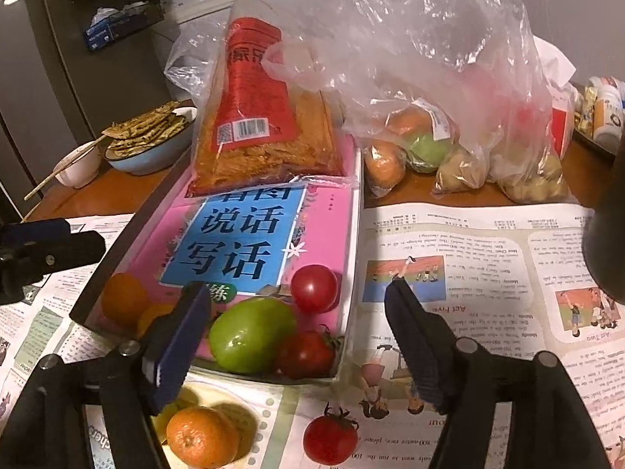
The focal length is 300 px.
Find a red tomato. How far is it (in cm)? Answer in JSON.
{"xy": [315, 284], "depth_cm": 18.6}
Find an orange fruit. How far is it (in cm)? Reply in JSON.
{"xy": [200, 434], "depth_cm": 12.0}
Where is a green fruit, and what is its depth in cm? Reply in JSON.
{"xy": [244, 338], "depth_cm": 15.0}
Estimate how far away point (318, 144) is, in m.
0.307
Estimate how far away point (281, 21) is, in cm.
33.4
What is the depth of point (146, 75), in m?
1.138
